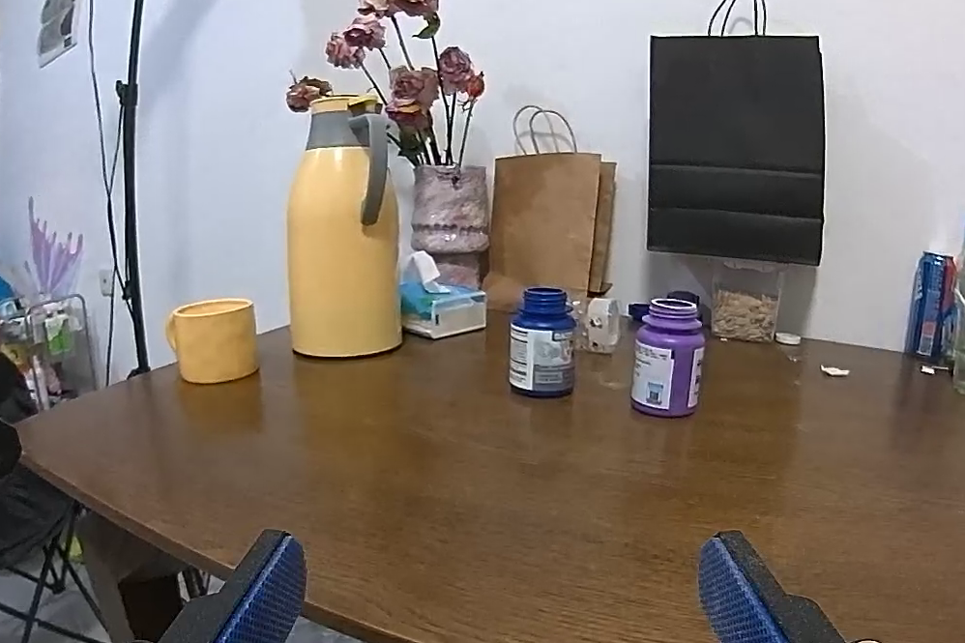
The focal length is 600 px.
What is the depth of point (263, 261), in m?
1.265
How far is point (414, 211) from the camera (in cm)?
96.4
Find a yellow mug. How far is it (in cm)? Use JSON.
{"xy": [213, 338], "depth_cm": 57.1}
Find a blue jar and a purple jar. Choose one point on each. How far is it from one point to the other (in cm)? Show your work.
Blue jar: at (546, 325), depth ≈ 54.5 cm
Purple jar: at (669, 342), depth ≈ 49.9 cm
Offset in the image plane ≈ 10.5 cm
Depth offset = 54.5 - 49.9 = 4.6 cm
Straight-line distance = √(offset in the image plane² + depth offset²) = √(10.5² + 4.6²) = 11.5 cm
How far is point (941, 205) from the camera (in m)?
0.714
